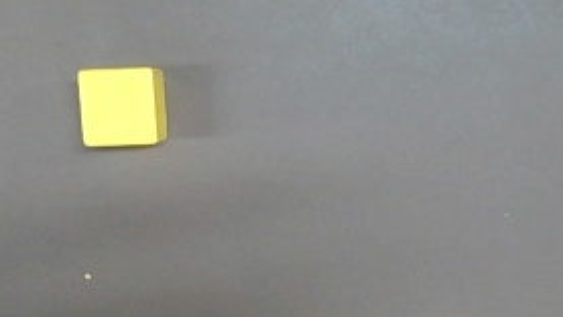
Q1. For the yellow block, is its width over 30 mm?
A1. yes

